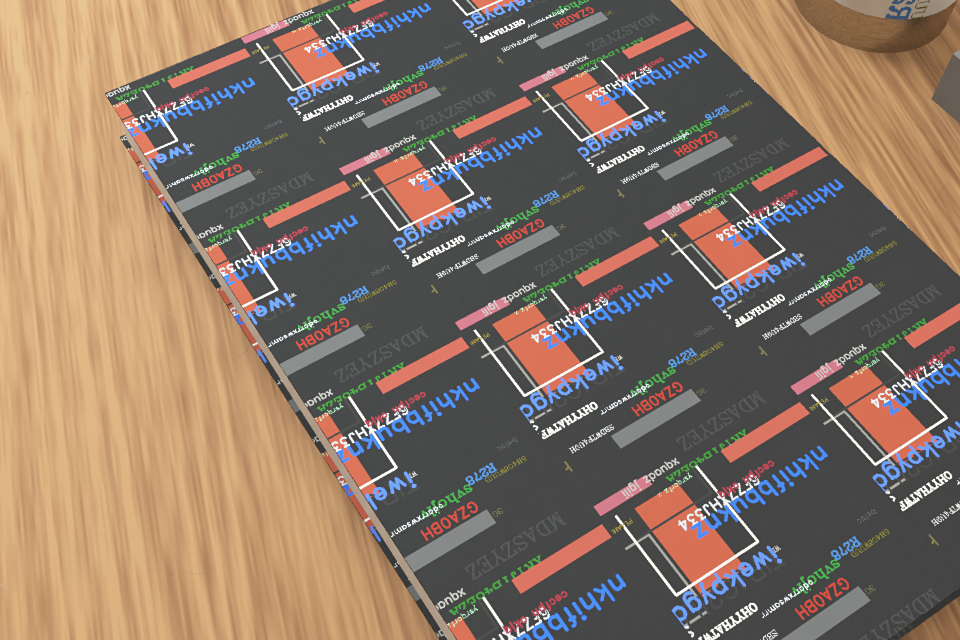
which one is more distant pixel x=731, y=447 or pixel x=831, y=27
Tell me briefly. -> It's pixel x=831, y=27.
Looking at this photo, what's the depth of pixel x=264, y=166 in inches? Roughly is fine. Tell me briefly. -> It's 13 inches away.
i need the depth for pixel x=919, y=1
I need it in inches. Roughly is fine. Tell me briefly. -> 15 inches.
the camera and pixel x=876, y=3 more than 8 inches apart? Yes or no? -> Yes.
depth of pixel x=526, y=105
I need it in inches. Roughly is fine. Tell me briefly. -> That's 14 inches.
Estimate how far pixel x=264, y=166 lies from pixel x=831, y=27 in the physical scene. I need it in inches. Roughly is fine. Tell me briefly. -> 8 inches or so.
Pixel x=769, y=151 closer than 10 inches to the lens? Yes or no? -> No.
